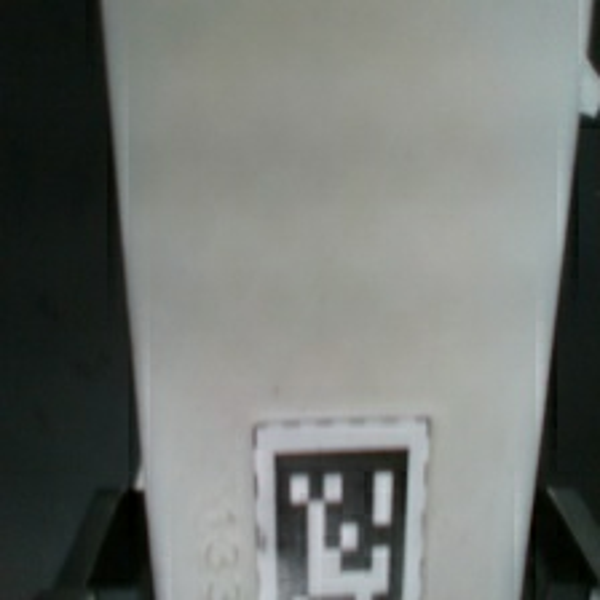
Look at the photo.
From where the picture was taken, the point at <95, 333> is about 23cm away.
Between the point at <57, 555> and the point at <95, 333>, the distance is 9cm.
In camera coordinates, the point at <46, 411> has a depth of 24cm.
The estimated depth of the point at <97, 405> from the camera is 24cm.
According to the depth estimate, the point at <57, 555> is 26cm from the camera.
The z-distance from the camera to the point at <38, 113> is 21cm.
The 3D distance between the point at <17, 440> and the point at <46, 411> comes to 2cm.
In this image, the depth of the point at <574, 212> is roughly 23cm.
